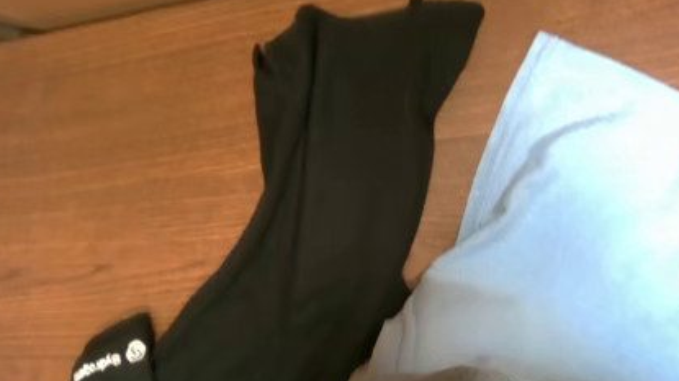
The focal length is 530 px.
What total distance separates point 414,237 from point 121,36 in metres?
0.37

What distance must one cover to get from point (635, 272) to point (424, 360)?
0.17 metres

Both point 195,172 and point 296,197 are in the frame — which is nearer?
point 296,197

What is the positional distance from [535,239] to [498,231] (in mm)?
28

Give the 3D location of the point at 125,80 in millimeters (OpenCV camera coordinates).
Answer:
(-215, -109, 545)

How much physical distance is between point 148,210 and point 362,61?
244mm

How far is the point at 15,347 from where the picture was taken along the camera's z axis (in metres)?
0.53

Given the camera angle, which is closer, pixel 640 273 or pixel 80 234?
pixel 640 273

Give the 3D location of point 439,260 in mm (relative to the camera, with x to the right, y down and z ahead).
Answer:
(79, 56, 417)

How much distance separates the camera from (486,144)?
0.42 m

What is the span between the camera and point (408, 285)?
42.3cm

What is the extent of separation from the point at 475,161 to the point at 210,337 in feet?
0.88

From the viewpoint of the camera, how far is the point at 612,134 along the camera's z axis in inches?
15.61

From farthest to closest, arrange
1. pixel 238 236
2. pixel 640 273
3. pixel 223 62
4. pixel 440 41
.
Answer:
pixel 223 62
pixel 238 236
pixel 440 41
pixel 640 273

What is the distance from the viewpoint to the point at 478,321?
1.305 ft

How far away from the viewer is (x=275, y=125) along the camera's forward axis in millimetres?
475

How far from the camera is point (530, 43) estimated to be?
0.43 meters

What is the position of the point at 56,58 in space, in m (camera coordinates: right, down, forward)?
(-0.300, -0.140, 0.578)

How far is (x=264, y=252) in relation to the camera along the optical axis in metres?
0.46

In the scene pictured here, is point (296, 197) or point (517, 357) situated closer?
point (517, 357)

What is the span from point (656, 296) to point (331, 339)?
242 mm

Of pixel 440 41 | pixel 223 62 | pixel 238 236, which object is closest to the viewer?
pixel 440 41

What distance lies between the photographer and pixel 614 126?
39.7cm
